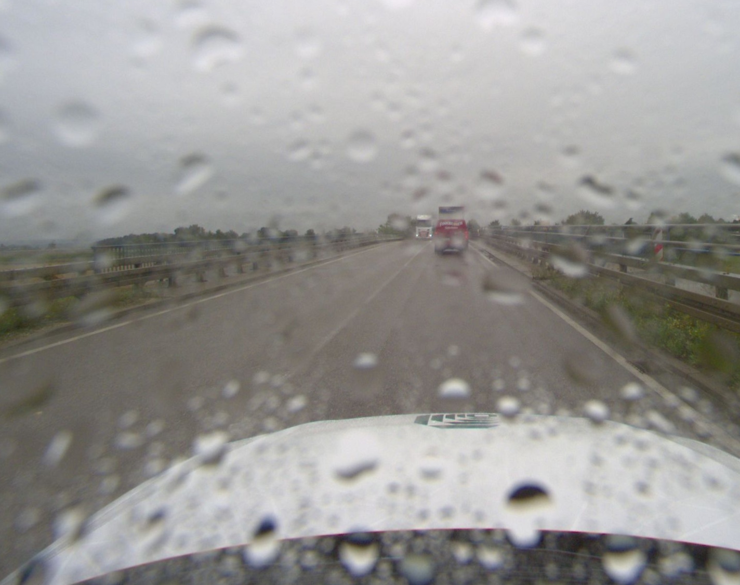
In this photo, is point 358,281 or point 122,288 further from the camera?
point 358,281

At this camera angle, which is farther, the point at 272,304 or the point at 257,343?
the point at 272,304

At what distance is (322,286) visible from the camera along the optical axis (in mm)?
13333

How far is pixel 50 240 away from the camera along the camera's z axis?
9.11 metres

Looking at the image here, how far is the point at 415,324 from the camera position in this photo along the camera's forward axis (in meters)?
7.80

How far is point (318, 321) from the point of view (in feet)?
27.6

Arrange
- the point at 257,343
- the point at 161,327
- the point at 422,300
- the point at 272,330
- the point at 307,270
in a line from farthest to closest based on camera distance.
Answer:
the point at 307,270 > the point at 422,300 > the point at 161,327 > the point at 272,330 > the point at 257,343

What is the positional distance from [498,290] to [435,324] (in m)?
4.02

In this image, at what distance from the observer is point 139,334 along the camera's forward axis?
26.6 feet

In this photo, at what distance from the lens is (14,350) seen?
24.2 feet

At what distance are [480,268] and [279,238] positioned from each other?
999 cm

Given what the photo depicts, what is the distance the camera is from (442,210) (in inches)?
1915

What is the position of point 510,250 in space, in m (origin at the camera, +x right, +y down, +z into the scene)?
(7.38, -2.10, 25.54)

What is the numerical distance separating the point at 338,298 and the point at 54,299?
485 cm

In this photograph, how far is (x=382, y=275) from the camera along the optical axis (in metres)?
16.2

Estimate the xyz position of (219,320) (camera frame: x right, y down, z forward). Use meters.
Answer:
(-2.46, 0.41, 9.15)

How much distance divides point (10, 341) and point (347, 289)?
21.0 feet

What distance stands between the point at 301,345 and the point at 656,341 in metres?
10.2

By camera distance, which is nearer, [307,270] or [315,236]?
[307,270]

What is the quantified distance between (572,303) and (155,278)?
883 centimetres

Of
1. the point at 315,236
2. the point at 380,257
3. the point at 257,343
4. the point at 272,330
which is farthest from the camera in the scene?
the point at 315,236

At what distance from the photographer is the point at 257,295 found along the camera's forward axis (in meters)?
12.2

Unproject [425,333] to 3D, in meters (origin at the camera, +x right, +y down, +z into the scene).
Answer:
(0.83, 0.56, 7.29)
